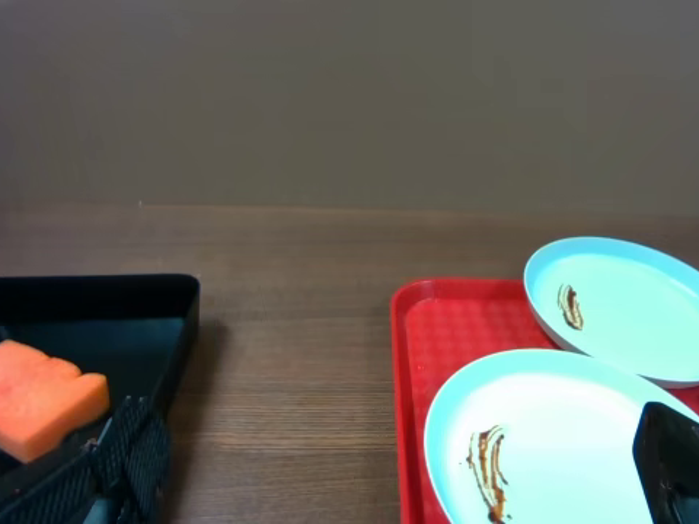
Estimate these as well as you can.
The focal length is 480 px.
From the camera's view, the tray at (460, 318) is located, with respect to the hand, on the right.
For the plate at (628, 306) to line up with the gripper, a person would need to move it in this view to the left.
